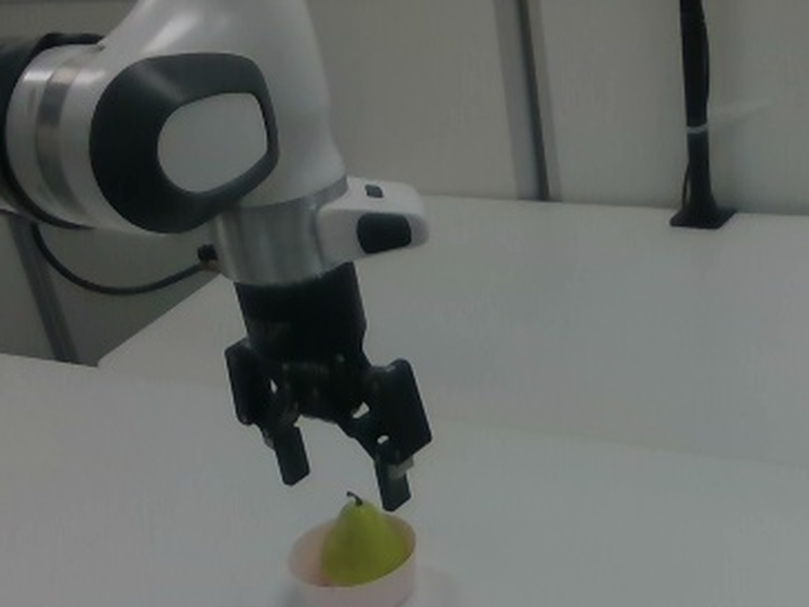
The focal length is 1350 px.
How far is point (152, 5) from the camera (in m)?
0.709
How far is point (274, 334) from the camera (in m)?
0.821
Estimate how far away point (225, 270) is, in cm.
80.7
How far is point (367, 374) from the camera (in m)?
0.838
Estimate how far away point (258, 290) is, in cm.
82.4
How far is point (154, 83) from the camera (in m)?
0.680
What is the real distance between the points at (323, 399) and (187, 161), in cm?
19.9
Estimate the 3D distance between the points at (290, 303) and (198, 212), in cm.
10.6
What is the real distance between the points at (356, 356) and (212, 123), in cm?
19.0
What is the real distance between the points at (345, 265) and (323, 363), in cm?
6.2
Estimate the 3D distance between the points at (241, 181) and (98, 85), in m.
0.087
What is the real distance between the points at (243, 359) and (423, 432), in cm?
13.7
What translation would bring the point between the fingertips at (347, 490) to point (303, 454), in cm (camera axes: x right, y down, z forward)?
-3.4, -2.5, 2.2
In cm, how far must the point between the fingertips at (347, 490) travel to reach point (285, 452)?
5.1
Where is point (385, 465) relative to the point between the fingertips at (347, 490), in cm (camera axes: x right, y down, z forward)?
3.0, -1.5, -4.9
